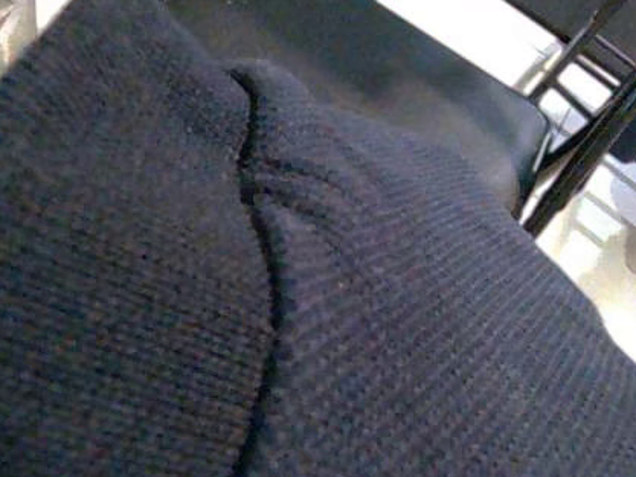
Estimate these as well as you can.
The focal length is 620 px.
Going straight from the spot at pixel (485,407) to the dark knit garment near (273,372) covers 2.3 cm.
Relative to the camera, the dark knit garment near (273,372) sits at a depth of 6.2 cm.
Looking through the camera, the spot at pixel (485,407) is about 6.5 cm away.
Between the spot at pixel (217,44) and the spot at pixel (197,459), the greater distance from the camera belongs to the spot at pixel (217,44).
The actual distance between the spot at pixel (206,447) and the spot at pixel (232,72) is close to 4.6 cm.
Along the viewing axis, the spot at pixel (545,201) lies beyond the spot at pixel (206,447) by 55.8 cm.
